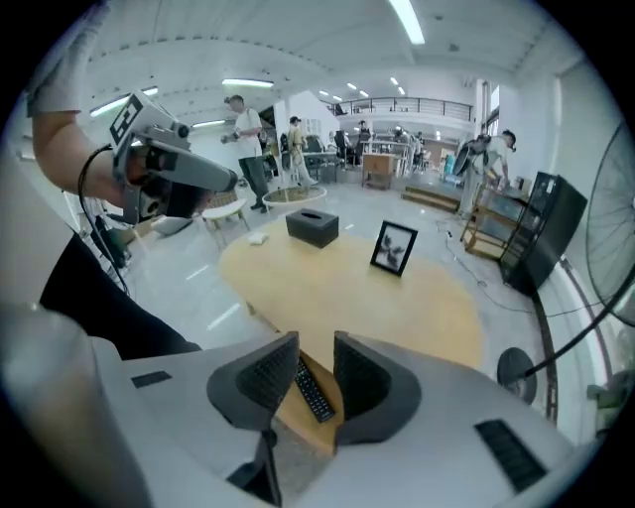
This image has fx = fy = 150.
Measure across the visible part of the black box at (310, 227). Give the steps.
True size ≈ 13.5 cm
Endpoints: (307, 241), (316, 211)
Size in pixels = √((316 - 307)² + (241 - 211)²) = 31 px
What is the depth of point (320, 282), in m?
0.445
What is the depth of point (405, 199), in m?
2.531
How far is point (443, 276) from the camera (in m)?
0.419
